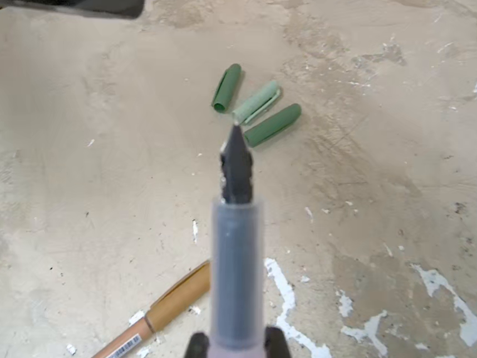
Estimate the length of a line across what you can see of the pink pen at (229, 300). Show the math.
True size ≈ 1.1 cm
Edge pixels: (211, 300), (262, 300)
Size in the image = 262 − 211 = 51 px
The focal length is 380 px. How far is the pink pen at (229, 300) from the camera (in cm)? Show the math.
Depth = focal length × true size ÷ size in the image = 380 × 1.1 ÷ 51 = 8.2 cm
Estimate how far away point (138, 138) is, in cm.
34.7
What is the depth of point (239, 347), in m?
0.078
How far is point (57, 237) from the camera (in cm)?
29.1
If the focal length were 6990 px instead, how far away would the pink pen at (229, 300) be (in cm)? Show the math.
Depth = focal length × true size ÷ size in the image = 6990 × 1.1 ÷ 51 = 150.8 cm
